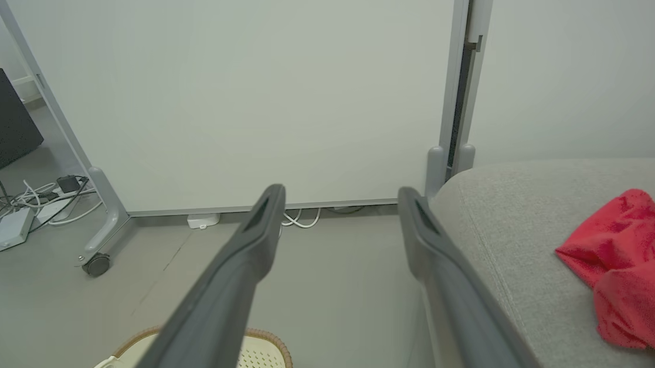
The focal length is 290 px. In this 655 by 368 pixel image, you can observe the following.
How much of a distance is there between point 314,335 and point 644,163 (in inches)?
25.75

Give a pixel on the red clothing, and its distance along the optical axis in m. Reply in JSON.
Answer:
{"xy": [651, 282], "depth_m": 0.172}

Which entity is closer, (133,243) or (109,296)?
(109,296)

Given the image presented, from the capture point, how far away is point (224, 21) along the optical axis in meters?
0.600

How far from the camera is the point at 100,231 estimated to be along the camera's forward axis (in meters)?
0.846

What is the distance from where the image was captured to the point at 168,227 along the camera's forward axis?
95.4 centimetres

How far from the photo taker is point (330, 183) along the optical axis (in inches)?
31.99

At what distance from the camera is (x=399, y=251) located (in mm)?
765

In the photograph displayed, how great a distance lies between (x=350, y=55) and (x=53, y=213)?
4.041 feet

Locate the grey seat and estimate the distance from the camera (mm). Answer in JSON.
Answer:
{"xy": [528, 246], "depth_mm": 291}

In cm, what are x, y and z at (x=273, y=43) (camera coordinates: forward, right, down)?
(61.8, -11.7, -30.4)

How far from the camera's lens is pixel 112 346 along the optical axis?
62.9 centimetres

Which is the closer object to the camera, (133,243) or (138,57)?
(138,57)

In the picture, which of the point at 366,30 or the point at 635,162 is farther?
the point at 366,30

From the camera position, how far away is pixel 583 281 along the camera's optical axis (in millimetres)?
240

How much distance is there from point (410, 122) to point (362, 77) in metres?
0.165

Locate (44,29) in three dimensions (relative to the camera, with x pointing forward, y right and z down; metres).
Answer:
(0.627, -0.633, -0.346)

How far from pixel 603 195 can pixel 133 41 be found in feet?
2.924

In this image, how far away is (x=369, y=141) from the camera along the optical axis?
73.4cm
